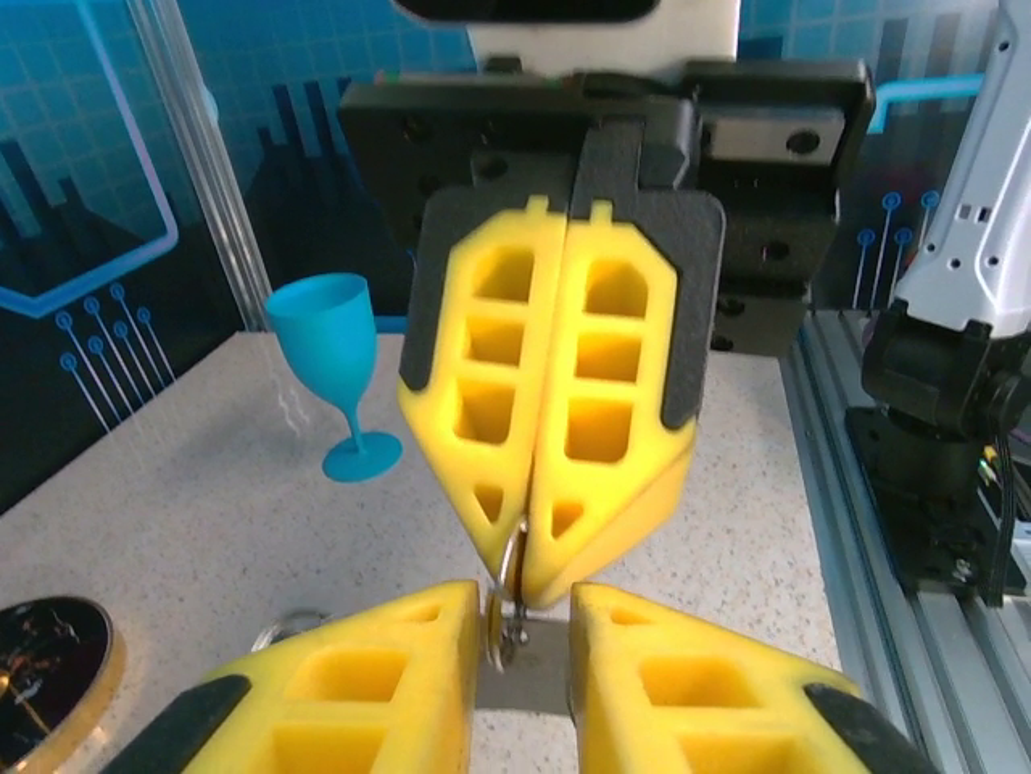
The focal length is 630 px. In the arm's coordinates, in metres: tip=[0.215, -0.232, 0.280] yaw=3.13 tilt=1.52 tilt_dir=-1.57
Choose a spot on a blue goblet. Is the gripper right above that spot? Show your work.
Blue goblet: at (319, 315)
Where the gripper would land: (523, 616)
Offset right in the image ≈ -0.170 m
Offset up in the image ≈ 0.368 m
Image right, in the arm's axes = (cos(yaw), sin(yaw)) = (cos(3.13), sin(3.13)) = (-1.000, 0.012)
Image up, in the arm's axes = (-sin(yaw), cos(yaw)) = (-0.012, -1.000)
Move = offset right · image right + offset up · image up = -0.170 · (-1.000, 0.012) + 0.368 · (-0.012, -1.000) = (0.166, -0.370) m
New position = tip + move = (0.215, -0.232) + (0.166, -0.370) = (0.381, -0.602) m
Length of the move = √(0.166² + (-0.370)²) = 0.406 m
Lined up (within 0.02 m)? 0.406 ≥ 0.02, so no
